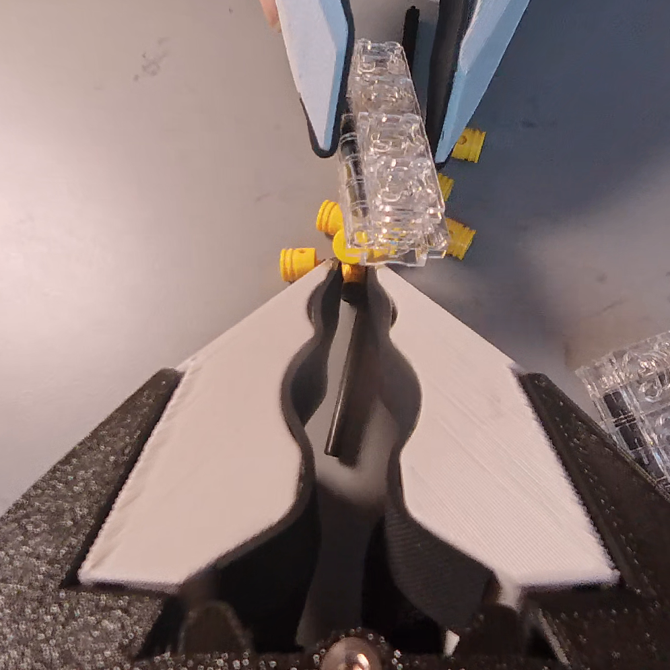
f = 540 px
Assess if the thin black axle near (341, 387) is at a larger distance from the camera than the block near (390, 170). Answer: Yes
